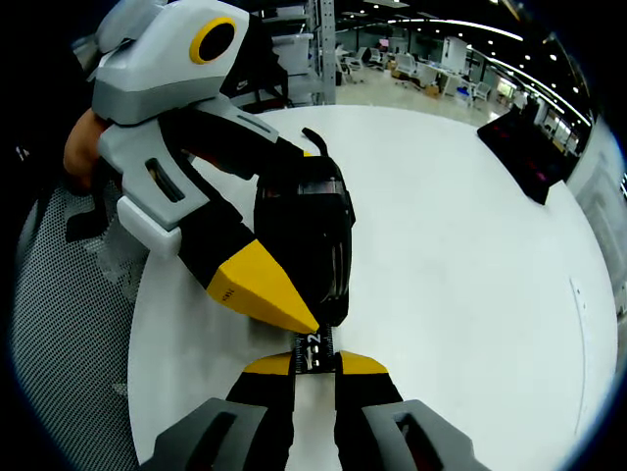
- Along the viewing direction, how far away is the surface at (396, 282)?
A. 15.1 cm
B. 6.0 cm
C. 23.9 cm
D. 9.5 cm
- A
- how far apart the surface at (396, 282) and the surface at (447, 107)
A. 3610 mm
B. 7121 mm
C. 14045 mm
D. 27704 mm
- A
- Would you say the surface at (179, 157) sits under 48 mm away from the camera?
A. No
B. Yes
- A
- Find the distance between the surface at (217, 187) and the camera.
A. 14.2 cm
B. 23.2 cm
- B
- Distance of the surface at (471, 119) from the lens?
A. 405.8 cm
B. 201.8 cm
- B
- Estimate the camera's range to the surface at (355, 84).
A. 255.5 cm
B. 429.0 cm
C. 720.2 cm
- A
